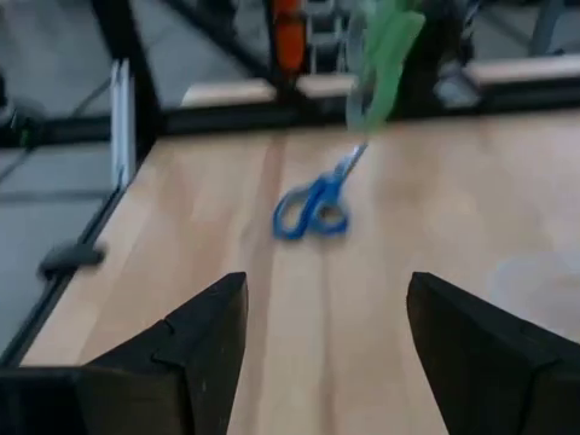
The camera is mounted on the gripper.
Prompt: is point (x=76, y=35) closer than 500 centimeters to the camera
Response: yep

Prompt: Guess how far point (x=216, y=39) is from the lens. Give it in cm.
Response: approx. 45.9 centimeters

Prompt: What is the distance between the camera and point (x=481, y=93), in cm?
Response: approx. 49.7 centimeters

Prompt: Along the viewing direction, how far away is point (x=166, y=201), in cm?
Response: approx. 43.3 centimeters

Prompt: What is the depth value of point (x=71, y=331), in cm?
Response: approx. 30.6 centimeters

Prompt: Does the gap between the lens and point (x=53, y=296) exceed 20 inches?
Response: nope

